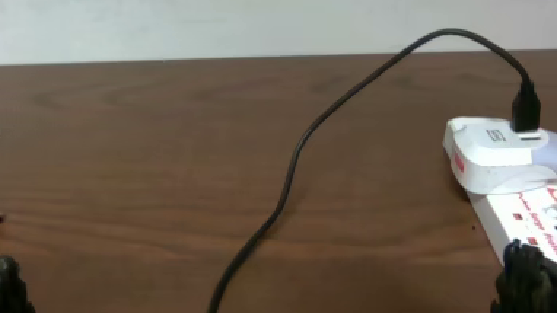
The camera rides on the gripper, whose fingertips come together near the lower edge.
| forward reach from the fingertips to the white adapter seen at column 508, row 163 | 20 cm. |
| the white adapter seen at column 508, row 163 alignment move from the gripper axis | Right by 17 cm, then down by 8 cm. |
